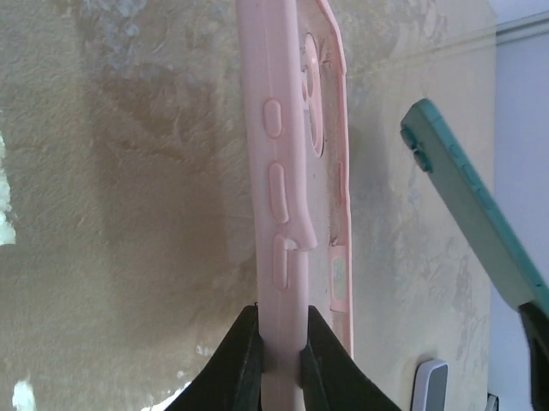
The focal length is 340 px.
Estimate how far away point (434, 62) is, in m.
0.34
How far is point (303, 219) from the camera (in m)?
0.07
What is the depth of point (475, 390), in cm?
55.1
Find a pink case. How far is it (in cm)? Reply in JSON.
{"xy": [290, 38], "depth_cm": 6.6}
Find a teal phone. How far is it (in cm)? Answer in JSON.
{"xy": [425, 133], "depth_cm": 18.7}
